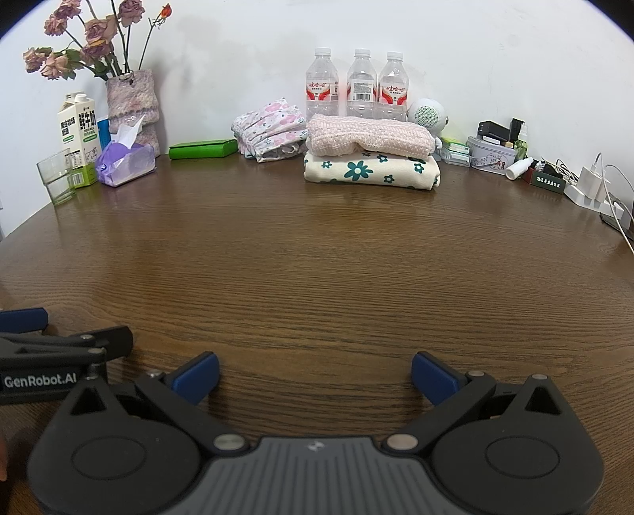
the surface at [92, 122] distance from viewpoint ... 45.1 cm
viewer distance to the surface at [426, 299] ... 20.4 cm
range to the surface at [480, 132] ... 53.4 cm
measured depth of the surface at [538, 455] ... 4.0 cm
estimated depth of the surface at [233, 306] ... 19.7 cm
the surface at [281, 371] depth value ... 15.7 cm
